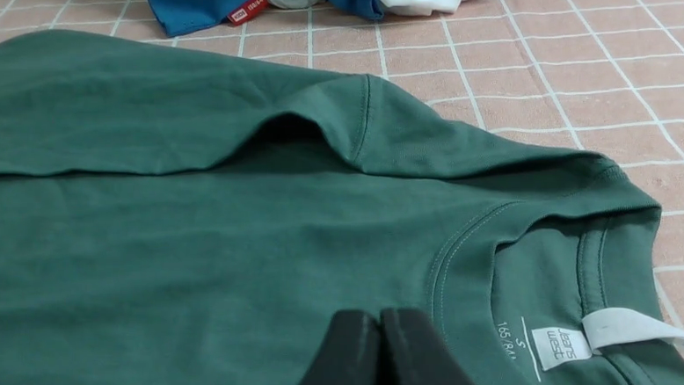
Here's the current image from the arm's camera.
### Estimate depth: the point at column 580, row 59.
That's 515 mm.

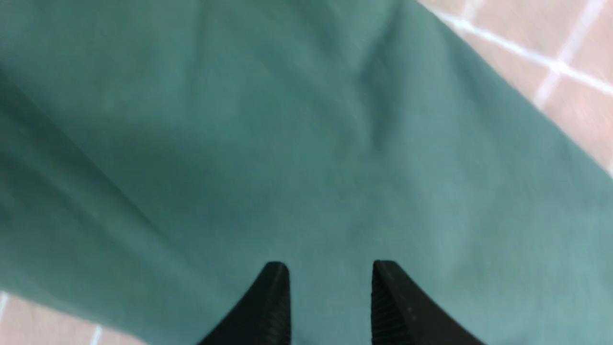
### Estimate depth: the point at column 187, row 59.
That's 188 mm.

